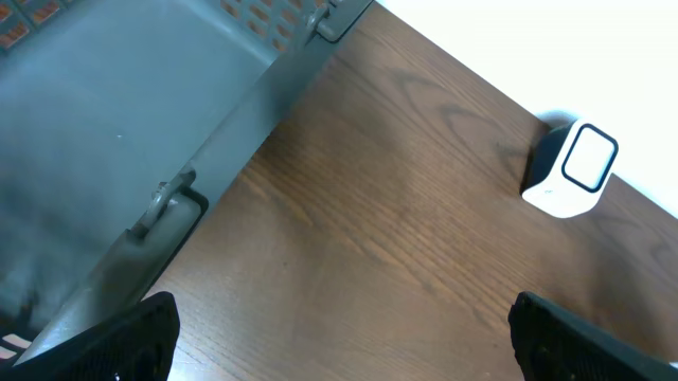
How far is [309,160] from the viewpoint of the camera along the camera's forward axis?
43.3cm

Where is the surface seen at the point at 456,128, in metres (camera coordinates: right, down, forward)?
(0.173, -0.094, 0.516)

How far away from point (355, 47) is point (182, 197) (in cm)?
44.2

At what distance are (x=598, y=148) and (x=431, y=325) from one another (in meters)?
0.337

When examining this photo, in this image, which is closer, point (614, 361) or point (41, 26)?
point (614, 361)

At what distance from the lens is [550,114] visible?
0.553 m

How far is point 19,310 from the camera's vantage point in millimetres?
292

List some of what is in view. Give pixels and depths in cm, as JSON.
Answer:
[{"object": "scanner", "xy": [569, 168], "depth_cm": 46.9}]

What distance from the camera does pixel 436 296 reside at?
1.446 ft

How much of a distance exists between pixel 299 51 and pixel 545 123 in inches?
22.30

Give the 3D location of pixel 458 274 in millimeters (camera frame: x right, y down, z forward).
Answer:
(156, 111, 458)

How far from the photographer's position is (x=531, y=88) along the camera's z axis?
524 mm

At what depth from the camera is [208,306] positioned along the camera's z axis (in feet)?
1.173

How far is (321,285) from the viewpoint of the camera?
40.0 cm

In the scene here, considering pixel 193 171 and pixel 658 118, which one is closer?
pixel 193 171

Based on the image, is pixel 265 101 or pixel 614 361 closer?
pixel 614 361

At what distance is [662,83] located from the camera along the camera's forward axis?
16.63 inches

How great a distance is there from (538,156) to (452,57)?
0.204 m
